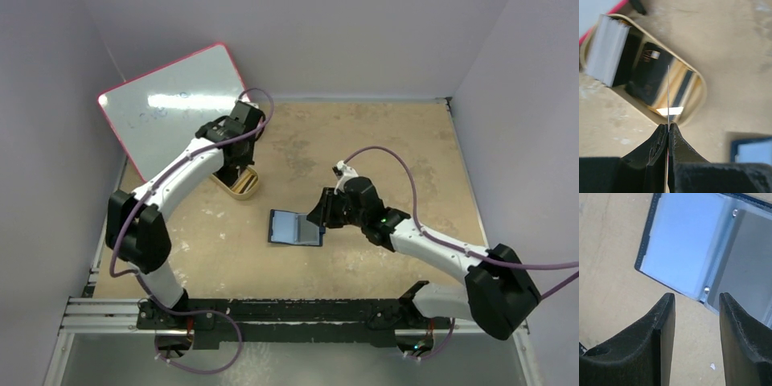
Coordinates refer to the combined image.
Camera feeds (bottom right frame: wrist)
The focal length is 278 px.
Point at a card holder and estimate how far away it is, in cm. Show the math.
Position in the image: (730, 249)
Edge pixels: (710, 309), (752, 197)
Size in the image = sqrt((752 - 710)^2 + (309 - 197)^2) = 120 px
Real size ≈ 9.9 cm
Depth = focal length * real size / size in the image = 278 * 9.9 / 120 = 22.9 cm
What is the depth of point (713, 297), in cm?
23.7
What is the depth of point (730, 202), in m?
0.218
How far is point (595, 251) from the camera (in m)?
0.344
